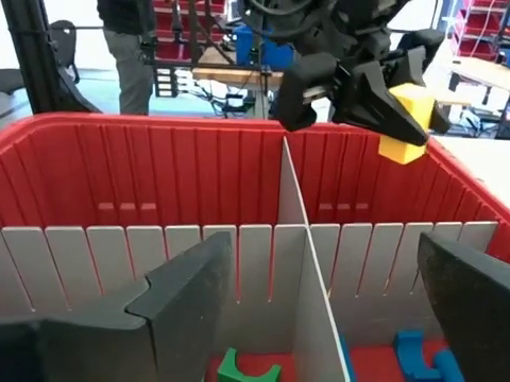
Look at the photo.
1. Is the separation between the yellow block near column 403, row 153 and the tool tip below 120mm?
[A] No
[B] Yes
A
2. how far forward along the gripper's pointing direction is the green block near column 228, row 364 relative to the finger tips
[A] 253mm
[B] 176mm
B
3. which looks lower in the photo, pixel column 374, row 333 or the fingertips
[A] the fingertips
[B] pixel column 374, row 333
B
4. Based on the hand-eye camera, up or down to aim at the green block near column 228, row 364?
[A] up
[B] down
B
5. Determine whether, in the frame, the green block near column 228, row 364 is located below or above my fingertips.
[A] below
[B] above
A
